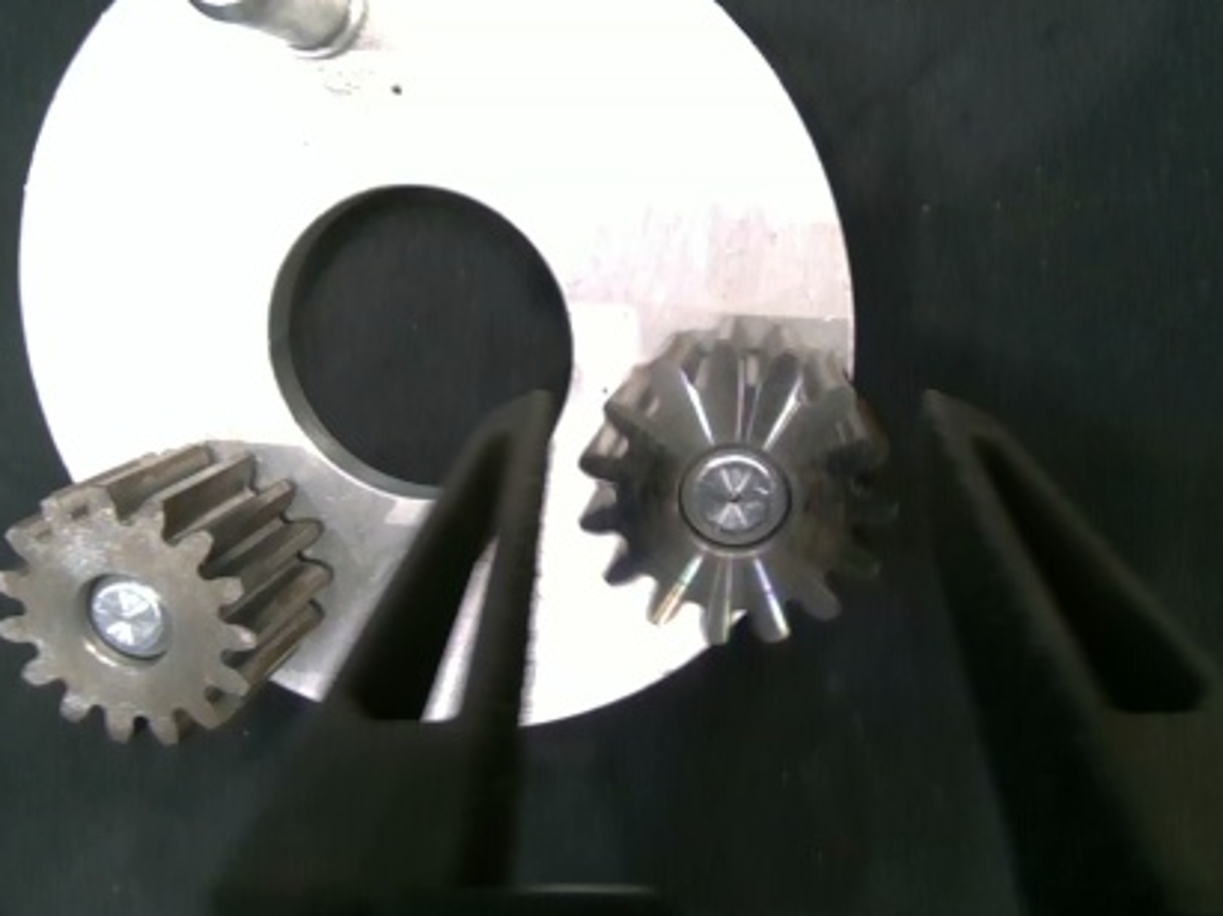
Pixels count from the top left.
Prompt: Does a 9.8cm opening suffice to grasp the gear at x=165, y=584 across its width?
A. No
B. Yes
Response: B

